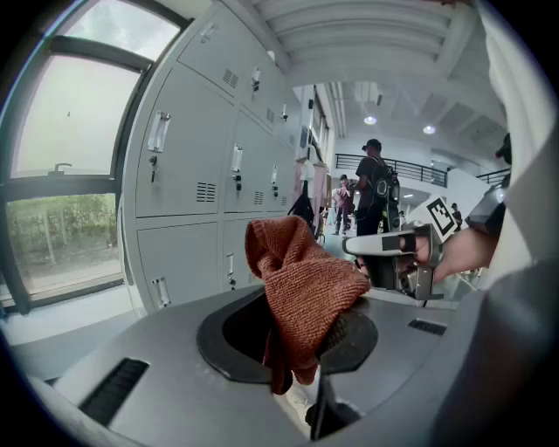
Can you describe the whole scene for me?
A gripper holds a reddish-brown cloth in an indoor space, with grey lockers and a large window on the left. A hand holding a device with a black-and-white marker is on the right. Several people are in the background beneath a white ceiling with lights.
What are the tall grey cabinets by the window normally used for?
They are normally used for storing belongings securely.
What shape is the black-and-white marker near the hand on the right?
The marker is square.
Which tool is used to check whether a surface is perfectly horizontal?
A spirit level is used to check whether a surface is horizontal.
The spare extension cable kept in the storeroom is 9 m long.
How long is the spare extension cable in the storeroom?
The spare extension cable is 9 m long.
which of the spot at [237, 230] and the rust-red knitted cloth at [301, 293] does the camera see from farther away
The spot at [237, 230]
